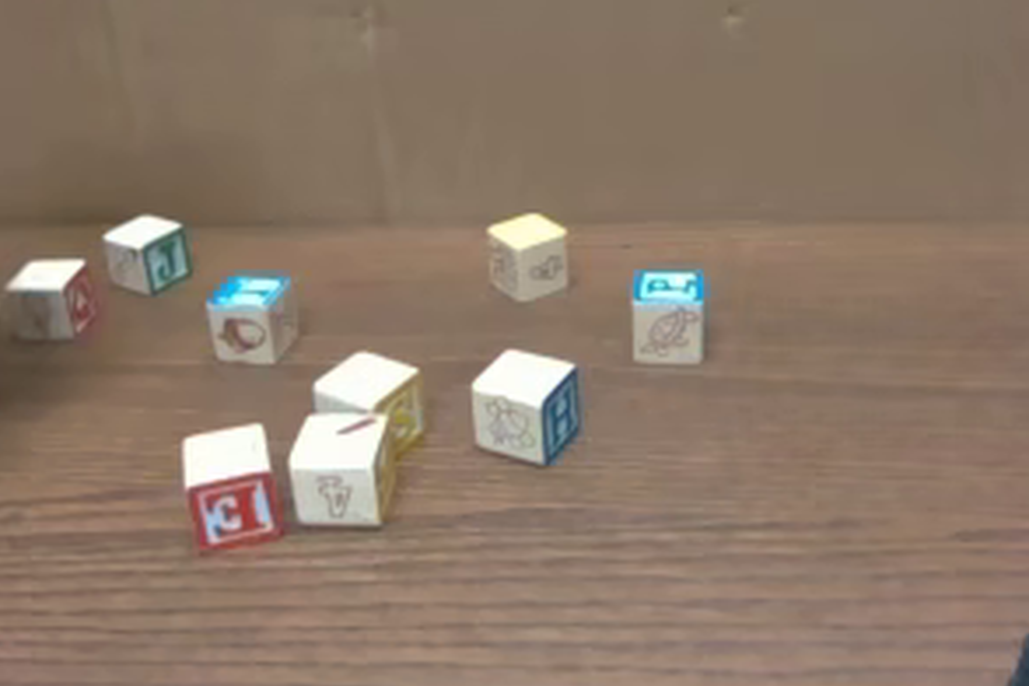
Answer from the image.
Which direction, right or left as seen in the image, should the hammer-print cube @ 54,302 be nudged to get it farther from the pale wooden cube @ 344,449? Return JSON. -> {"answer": "left"}
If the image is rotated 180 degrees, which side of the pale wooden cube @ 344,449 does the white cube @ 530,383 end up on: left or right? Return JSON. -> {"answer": "left"}
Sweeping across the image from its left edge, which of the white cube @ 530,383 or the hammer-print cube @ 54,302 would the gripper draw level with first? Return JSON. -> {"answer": "the hammer-print cube"}
